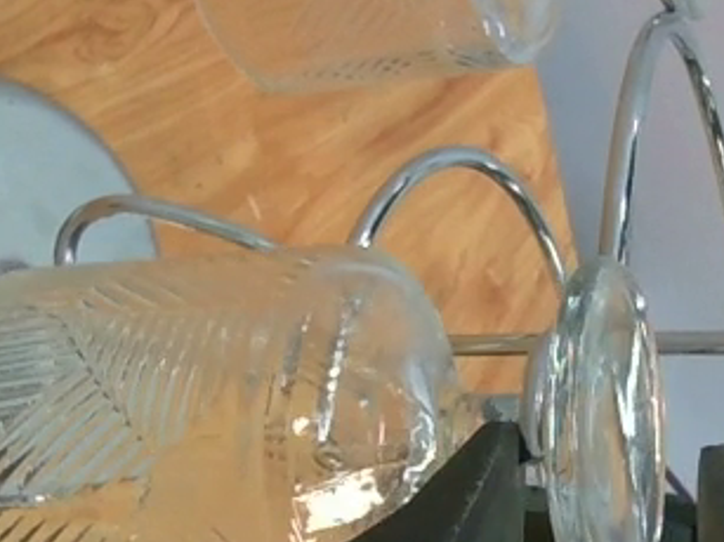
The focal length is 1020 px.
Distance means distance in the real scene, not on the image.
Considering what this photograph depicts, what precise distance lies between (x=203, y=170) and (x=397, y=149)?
16.3cm

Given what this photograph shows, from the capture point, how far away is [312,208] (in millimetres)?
520

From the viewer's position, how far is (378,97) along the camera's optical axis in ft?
1.897

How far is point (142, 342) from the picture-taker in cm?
20.0

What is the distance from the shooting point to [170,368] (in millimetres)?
193

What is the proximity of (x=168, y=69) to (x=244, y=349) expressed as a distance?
0.898 feet

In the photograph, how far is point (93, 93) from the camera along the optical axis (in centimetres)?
40.7

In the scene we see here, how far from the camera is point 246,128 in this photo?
0.482 metres

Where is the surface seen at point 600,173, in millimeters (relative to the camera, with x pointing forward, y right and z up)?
(851, 202, 84)

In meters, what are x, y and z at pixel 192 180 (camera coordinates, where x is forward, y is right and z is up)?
(0.450, -0.066, 0.037)

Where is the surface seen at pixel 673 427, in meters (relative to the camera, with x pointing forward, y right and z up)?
(0.954, 0.301, -0.153)

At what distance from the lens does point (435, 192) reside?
627mm

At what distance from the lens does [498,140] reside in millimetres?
713

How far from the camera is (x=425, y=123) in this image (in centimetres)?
62.3
